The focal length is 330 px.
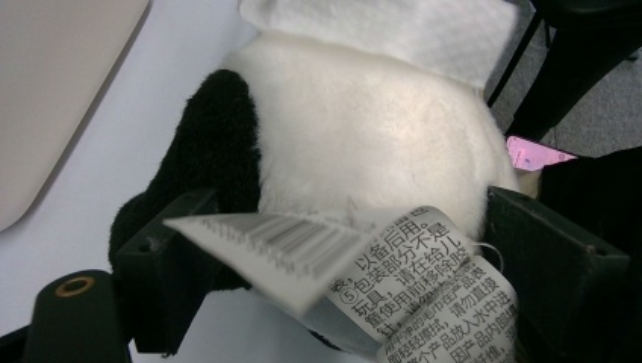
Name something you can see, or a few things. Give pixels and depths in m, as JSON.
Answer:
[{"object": "panda", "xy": [364, 129], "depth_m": 0.109}, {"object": "printed tag", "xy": [423, 291], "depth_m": 0.071}]

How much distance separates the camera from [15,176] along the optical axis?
0.200 m

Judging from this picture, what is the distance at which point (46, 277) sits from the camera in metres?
0.208

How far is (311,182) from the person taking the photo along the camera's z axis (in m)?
0.107

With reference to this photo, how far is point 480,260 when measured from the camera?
73mm

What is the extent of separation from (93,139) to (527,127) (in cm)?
53.1

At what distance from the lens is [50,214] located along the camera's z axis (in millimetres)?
222

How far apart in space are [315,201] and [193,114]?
4.5 centimetres

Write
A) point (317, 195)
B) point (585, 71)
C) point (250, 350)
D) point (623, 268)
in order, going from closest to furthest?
point (623, 268), point (317, 195), point (250, 350), point (585, 71)

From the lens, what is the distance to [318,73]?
0.117 metres

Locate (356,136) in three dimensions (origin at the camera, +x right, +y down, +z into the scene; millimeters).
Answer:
(12, -15, 108)

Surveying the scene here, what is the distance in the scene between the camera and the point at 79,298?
0.057 m

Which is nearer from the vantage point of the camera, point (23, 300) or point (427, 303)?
point (427, 303)

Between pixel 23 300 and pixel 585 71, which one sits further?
pixel 585 71

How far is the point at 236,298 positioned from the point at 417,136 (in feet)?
0.511

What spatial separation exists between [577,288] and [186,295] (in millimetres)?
81

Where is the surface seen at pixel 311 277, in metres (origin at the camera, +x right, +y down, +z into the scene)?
(-0.002, 0.018, 0.061)

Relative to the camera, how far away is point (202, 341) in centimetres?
19.8
